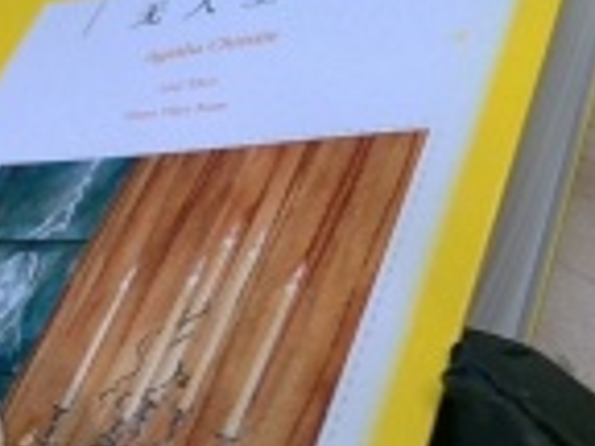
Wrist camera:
Point (x=411, y=307) sits 0.106 m from the camera.
Of point (x=150, y=208) and point (x=196, y=431), the shallower in depth is point (x=196, y=431).
Comparing point (x=336, y=386) with point (x=291, y=117), the nearer to the camera is point (x=336, y=386).
Relative to the camera, point (x=526, y=51) sits at a depth of 0.126 m.
Point (x=576, y=344) lies at roughly 0.143 m from the camera.
